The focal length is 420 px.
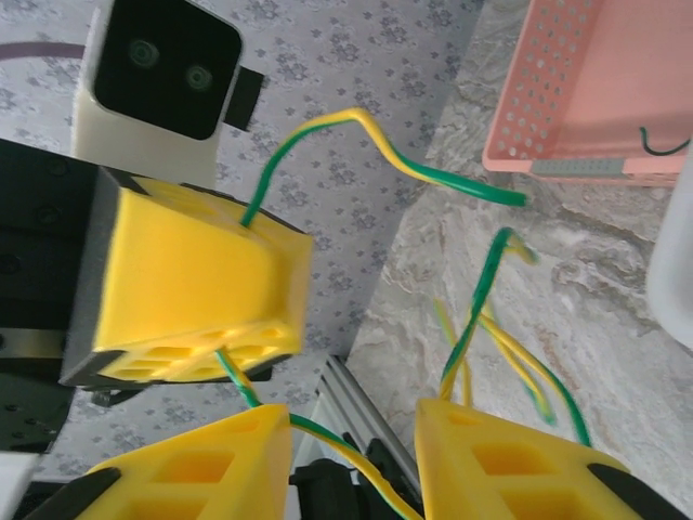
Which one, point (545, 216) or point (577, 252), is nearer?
point (577, 252)

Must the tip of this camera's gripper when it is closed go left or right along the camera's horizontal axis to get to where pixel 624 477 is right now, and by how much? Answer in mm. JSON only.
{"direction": "right", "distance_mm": 38}

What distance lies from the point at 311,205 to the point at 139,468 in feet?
2.063

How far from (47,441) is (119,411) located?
19.75 inches

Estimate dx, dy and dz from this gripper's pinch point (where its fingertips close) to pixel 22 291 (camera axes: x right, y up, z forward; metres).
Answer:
(-0.096, 0.026, 0.029)

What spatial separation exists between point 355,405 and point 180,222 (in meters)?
0.620

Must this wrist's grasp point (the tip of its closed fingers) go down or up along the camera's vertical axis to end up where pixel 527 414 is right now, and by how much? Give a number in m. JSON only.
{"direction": "down", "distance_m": 0.109}

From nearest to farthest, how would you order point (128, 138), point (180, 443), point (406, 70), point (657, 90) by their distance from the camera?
point (180, 443) → point (128, 138) → point (657, 90) → point (406, 70)

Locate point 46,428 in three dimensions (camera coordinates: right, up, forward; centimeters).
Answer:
(-15.8, -8.8, 21.9)

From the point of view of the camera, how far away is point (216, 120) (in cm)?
15.1

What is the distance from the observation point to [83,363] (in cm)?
9.1

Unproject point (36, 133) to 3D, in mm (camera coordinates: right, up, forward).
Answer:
(-388, 158, 521)

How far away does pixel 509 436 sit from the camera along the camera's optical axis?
0.237 ft

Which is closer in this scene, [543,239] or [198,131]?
[198,131]

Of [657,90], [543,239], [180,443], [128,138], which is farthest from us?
[543,239]

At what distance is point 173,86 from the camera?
141mm

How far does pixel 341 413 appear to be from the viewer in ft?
2.266

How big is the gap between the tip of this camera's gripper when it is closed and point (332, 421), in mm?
660

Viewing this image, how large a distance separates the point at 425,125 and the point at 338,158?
165 mm

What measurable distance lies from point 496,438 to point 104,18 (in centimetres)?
15.4

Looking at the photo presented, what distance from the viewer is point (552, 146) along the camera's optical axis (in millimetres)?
434

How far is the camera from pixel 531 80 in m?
0.411

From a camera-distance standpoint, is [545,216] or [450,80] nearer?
[545,216]

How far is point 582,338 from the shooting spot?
36.7 centimetres

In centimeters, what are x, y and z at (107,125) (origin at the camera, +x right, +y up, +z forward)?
(-7.9, 4.5, 13.8)

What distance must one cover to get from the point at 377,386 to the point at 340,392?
0.363ft

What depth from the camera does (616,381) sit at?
33.3 cm
